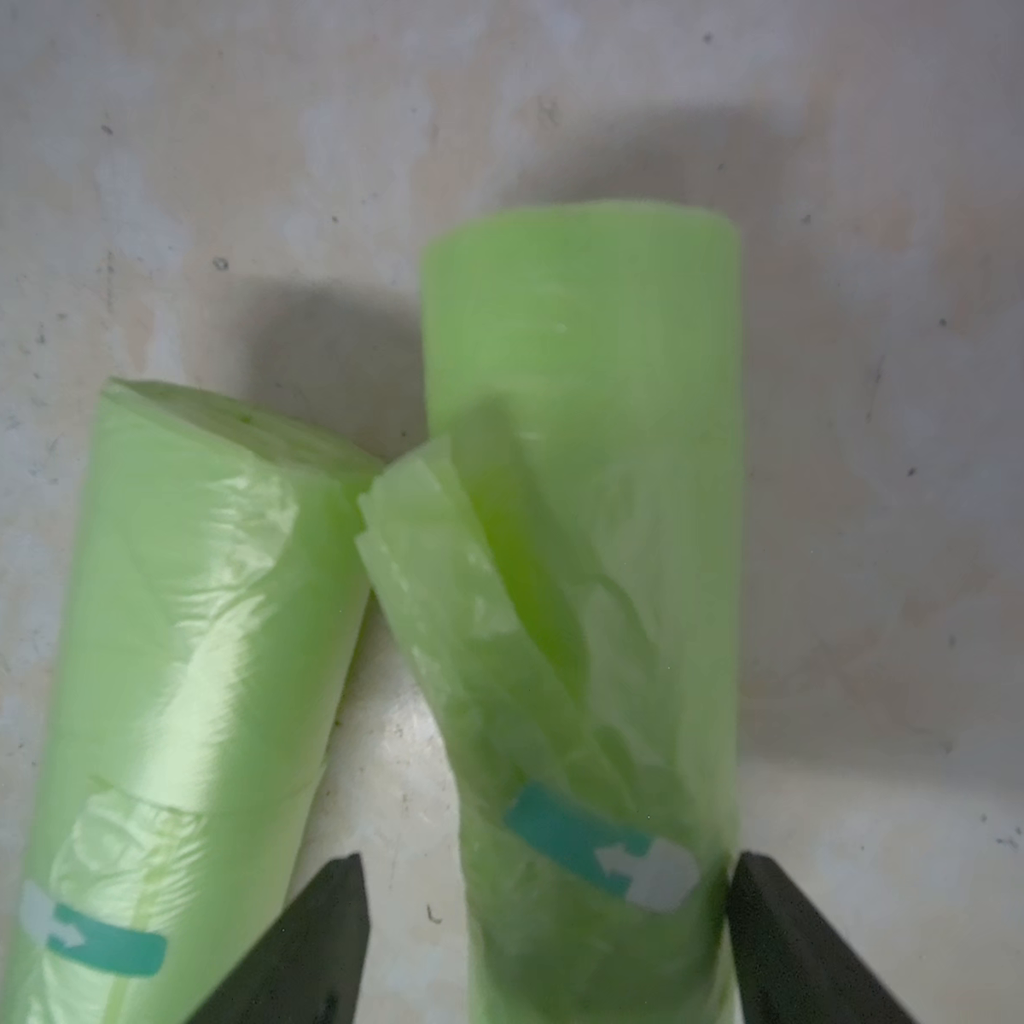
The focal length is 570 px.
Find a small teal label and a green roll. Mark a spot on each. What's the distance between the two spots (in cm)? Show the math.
Small teal label: pixel (123, 951), depth ~ 10.6 cm
Green roll: pixel (219, 588), depth ~ 9.2 cm
Difference across the image ~ 6.8 cm
Depth difference = 10.6 - 9.2 = 1.4 cm
Total distance = sqrt(difference across the image**2 + depth difference**2) = sqrt(6.8**2 + 1.4**2) = 6.9 cm
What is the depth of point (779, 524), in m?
0.116
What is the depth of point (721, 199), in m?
0.106
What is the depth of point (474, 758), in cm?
7.7
